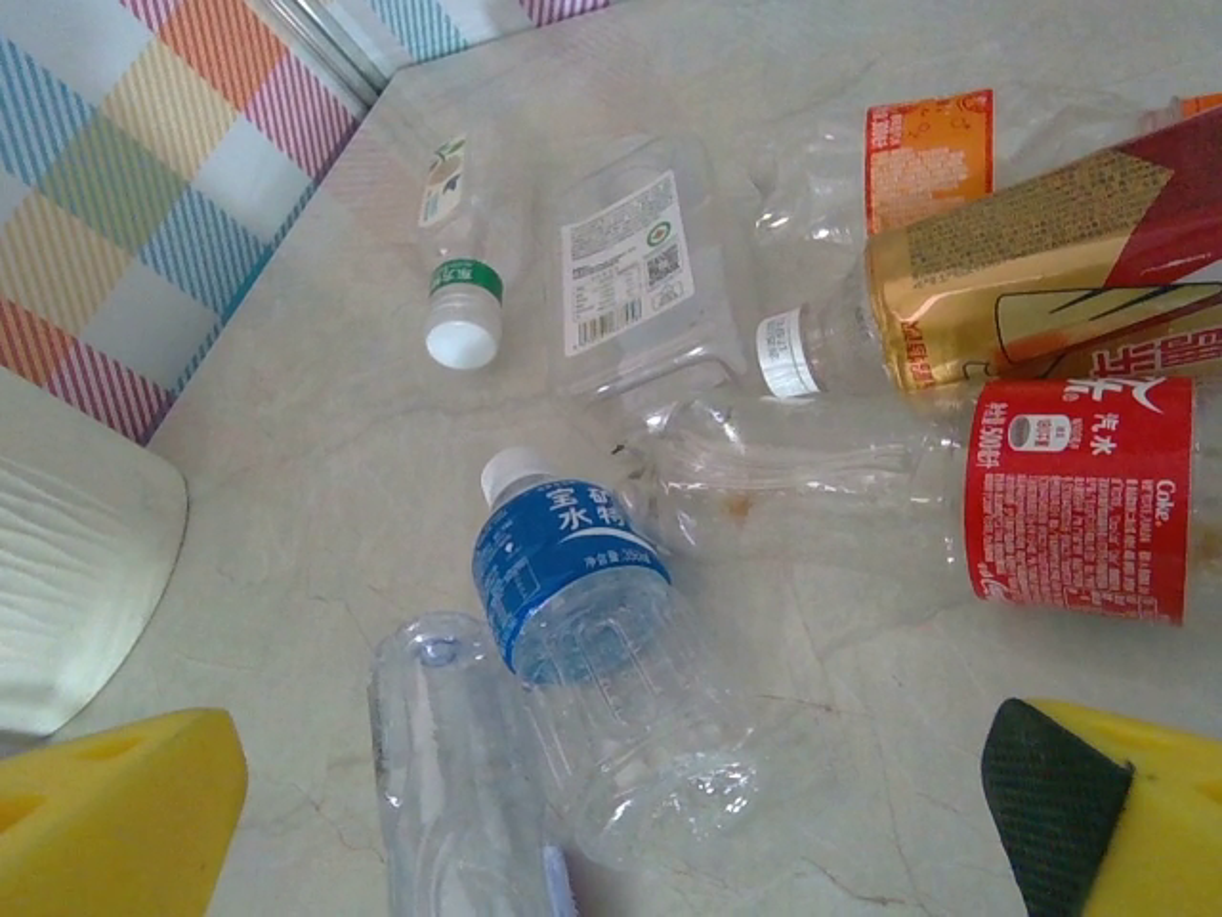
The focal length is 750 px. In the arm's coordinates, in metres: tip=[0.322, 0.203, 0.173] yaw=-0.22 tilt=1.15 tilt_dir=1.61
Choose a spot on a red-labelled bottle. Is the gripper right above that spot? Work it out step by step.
Red-labelled bottle: at (1079, 497)
Spot straight below the gripper: (905, 876)
Offset right in the image ~ 0.069 m
Offset up in the image ~ 0.068 m
Image right, in the arm's axes = (cos(yaw), sin(yaw)) = (cos(-0.22), sin(-0.22)) = (0.976, -0.218)
Image up, in the arm's axes = (-sin(yaw), cos(yaw)) = (0.218, 0.976)
Move = offset right * image right + offset up * image up = 0.069 * (0.976, -0.218) + 0.068 * (0.218, 0.976) = (0.082, 0.051) m
New position = tip + move = (0.322, 0.203) + (0.082, 0.051) = (0.404, 0.254) m
Distance to move = sqrt(0.082**2 + 0.051**2) = 0.097 m
Lined up (within 0.02 m)? 0.097 >= 0.02, so no
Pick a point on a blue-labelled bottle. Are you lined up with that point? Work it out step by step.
Blue-labelled bottle: at (575, 583)
Spot straight below the gripper: (905, 876)
Offset right in the image ~ -0.072 m
Offset up in the image ~ 0.082 m
Image right, in the arm's axes = (cos(yaw), sin(yaw)) = (cos(-0.22), sin(-0.22)) = (0.976, -0.218)
Image up, in the arm's axes = (-sin(yaw), cos(yaw)) = (0.218, 0.976)
Move = offset right * image right + offset up * image up = -0.072 * (0.976, -0.218) + 0.082 * (0.218, 0.976) = (-0.052, 0.096) m
New position = tip + move = (0.322, 0.203) + (-0.052, 0.096) = (0.270, 0.299) m
Distance to move = sqrt((-0.052)**2 + 0.096**2) = 0.109 m
Lined up (within 0.02 m)? 0.109 >= 0.02, so no
